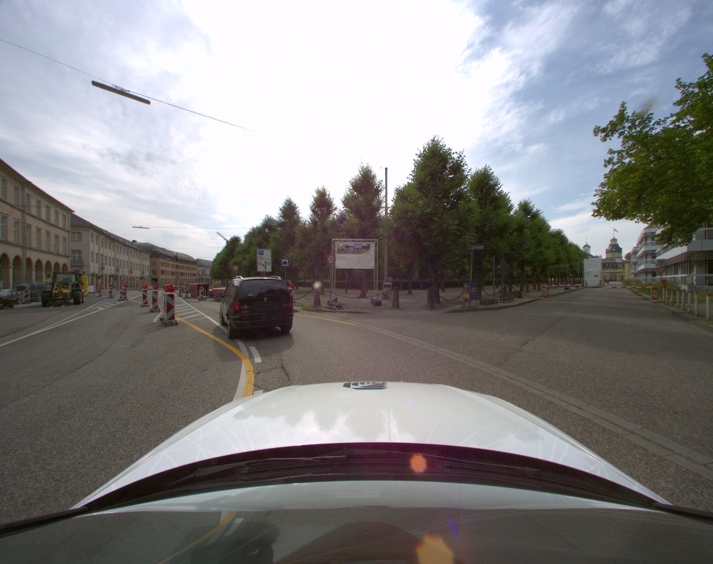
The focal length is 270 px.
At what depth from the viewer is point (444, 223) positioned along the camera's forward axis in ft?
45.3

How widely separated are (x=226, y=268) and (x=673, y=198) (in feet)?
233

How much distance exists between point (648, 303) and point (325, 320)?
20.2m

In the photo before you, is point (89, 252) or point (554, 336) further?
point (89, 252)

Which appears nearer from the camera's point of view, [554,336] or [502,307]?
[554,336]

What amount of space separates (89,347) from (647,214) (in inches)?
937

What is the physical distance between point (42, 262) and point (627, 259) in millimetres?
101251

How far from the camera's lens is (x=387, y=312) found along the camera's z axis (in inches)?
516

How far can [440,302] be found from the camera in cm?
1637

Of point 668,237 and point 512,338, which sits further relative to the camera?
point 668,237

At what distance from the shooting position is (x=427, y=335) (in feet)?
24.2

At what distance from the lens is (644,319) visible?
10.1 meters

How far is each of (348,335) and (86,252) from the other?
73.3m

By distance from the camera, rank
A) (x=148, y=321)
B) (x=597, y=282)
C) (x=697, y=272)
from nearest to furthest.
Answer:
(x=148, y=321) → (x=697, y=272) → (x=597, y=282)

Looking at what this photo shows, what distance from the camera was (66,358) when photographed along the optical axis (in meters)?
5.91

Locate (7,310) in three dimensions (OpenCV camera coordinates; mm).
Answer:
(-24081, 2001, 18144)

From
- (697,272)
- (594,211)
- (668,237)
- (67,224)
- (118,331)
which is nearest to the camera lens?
(118,331)

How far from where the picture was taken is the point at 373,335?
746 centimetres

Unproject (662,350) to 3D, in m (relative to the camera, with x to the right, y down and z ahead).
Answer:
(6.31, 1.44, 5.59)

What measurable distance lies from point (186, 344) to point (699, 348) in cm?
1189

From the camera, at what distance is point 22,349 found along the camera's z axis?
6900 millimetres

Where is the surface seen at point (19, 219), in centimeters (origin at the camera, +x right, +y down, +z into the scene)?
(-3920, -683, 3057)

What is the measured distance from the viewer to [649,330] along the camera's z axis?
310 inches
